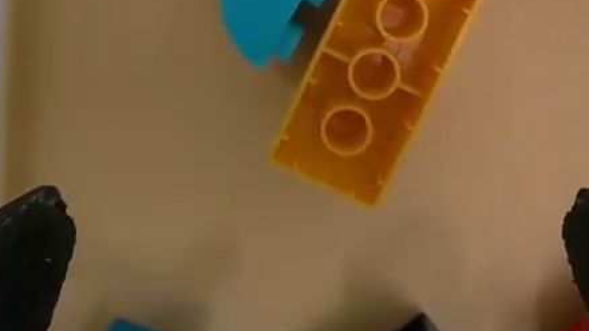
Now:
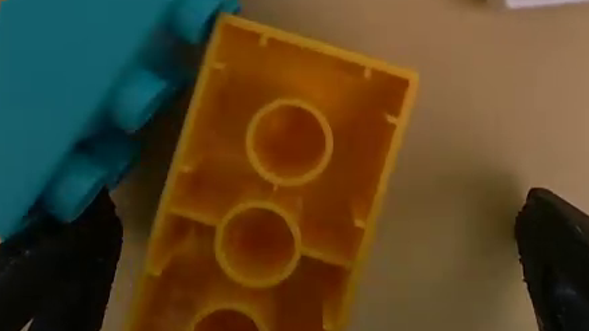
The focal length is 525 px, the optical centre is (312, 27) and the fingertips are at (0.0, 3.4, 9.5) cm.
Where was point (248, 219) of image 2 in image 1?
[369, 60]
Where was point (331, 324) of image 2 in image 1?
[411, 127]
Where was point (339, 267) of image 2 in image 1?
[419, 97]
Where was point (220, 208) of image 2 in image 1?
[353, 51]
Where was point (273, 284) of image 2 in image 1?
[379, 99]
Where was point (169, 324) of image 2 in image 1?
[314, 116]
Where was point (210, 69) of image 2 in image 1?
out of view
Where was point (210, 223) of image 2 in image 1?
[346, 60]
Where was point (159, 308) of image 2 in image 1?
[310, 105]
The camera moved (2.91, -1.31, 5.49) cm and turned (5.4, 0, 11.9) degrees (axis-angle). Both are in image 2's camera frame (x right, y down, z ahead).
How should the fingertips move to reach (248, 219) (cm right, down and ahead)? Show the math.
In image 1: (369, 60)
Lens distortion: small
Without the rotation = (369, 60) rotated by (-5.4, 0, -11.9) degrees = (380, 97)
Parallax in x = 380 - 248 = 132 px
Pixels from centre = 380 - 312 = 68 px
Depth = (focal length × move right - pixels from centre × move ahead) / parallax = (525 × 2.91 - 68 × 5.49) / 132 = (1527.75 - 373.32) / 132 = 1154.43 / 132 = 8.7 cm
Right of the camera = (x - centre x) × depth / focal length = (248 - 312) × 8.7 / 525 = -1.1 cm
Down from the camera = (y - centre y) × depth / focal length = (219 - 27) × 8.7 / 525 = 3.2 cm
Offset = (right, down, depth) - fingertips = (-1.1, 3.2, 8.7) - (0.0, 3.4, 9.5) = (-1.1, -0.2, -0.8) cm
Would the fingertips close on that exact spot? yes
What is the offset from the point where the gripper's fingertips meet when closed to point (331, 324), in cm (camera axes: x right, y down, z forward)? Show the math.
In image 1: (411, 127)
Lens distortion: small
Without the rotation = (411, 127) rotated by (-5.4, 0, -11.9) degrees = (437, 156)
Parallax in y = 156 - 324 = -168 px
Pixels from centre = 156 - 27 = 129 px
Depth = (focal length × move down - pixels from centre × move ahead) / parallax = (525 × (-1.31) - 129 × 5.49) / (-168) = (-687.75 - 708.21) / (-168) = -1395.96 / (-168) = 8.3 cm
Right of the camera = (x - centre x) × depth / focal length = (331 - 312) × 8.3 / 525 = 0.3 cm
Down from the camera = (y - centre y) × depth / focal length = (324 - 27) × 8.3 / 525 = 4.7 cm
Offset = (right, down, depth) - fingertips = (0.3, 4.7, 8.3) - (0.0, 3.4, 9.5) = (0.3, 1.3, -1.2) cm
Would the fingertips close on that exact spot? yes
